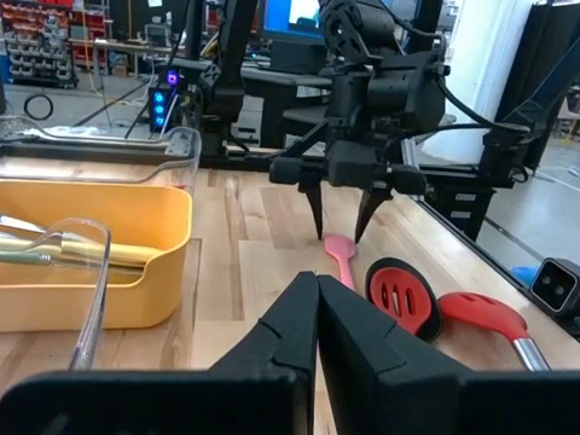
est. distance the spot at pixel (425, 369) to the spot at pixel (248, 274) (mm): 380
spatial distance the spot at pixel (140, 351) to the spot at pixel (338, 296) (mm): 278
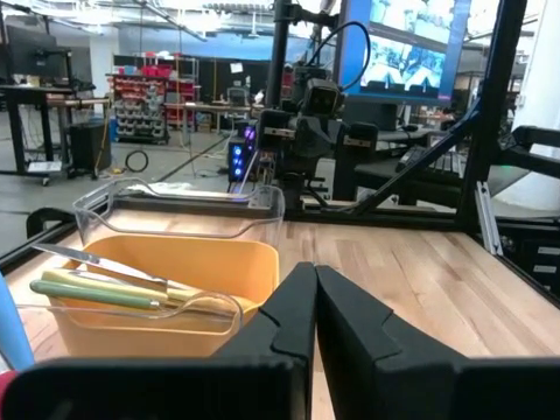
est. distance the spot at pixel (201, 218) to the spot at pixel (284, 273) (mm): 239
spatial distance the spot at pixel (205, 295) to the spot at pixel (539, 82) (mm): 3570
